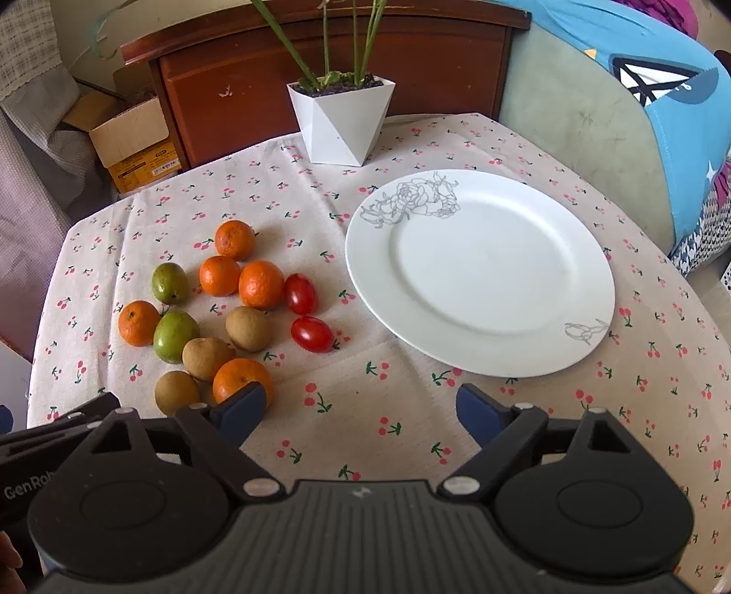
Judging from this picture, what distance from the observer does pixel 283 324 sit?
0.207m

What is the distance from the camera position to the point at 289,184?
30.6 centimetres

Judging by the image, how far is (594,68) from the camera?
0.247 metres

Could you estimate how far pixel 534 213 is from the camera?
0.256 m

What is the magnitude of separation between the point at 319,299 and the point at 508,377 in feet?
0.412

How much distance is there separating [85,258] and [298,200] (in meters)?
0.224

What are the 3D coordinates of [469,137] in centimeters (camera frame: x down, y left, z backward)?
(-20.5, -13.2, -35.9)

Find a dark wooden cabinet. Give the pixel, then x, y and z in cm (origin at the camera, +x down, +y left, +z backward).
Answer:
(315,60), at (-26.4, 4.8, -29.2)

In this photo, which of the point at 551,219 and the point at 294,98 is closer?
the point at 551,219

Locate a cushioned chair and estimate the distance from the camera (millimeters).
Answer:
(617,114), 252 millimeters

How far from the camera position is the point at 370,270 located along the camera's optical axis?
0.217 m

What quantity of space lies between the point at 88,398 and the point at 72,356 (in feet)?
0.155

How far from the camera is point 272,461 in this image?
15.7 centimetres

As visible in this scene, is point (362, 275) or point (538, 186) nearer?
point (362, 275)

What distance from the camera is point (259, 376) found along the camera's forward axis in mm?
165

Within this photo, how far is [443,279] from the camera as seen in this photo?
0.725 ft

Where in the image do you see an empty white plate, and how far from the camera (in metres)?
(480,279), 0.221 metres

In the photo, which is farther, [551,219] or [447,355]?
[551,219]

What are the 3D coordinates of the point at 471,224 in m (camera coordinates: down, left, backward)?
(-0.066, -0.088, -0.254)

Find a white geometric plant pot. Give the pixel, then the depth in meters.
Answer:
(341, 121), 0.276 meters

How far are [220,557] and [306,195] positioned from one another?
0.939 feet
